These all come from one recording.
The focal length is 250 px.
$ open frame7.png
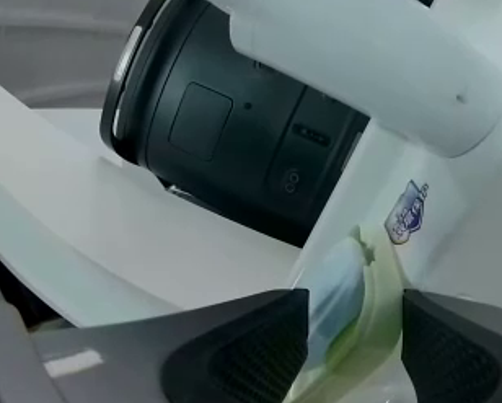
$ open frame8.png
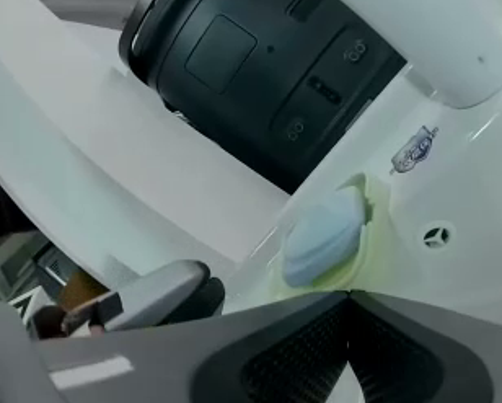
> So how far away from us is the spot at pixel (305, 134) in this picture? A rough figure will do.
56 centimetres.
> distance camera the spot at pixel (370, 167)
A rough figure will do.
18 centimetres.
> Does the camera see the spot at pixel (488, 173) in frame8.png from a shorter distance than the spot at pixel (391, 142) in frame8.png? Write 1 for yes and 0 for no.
1
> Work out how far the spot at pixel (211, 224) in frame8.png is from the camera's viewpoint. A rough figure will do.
44 centimetres.
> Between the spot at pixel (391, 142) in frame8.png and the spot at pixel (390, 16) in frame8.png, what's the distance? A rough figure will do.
10 centimetres.
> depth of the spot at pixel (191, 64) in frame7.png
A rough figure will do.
56 centimetres.
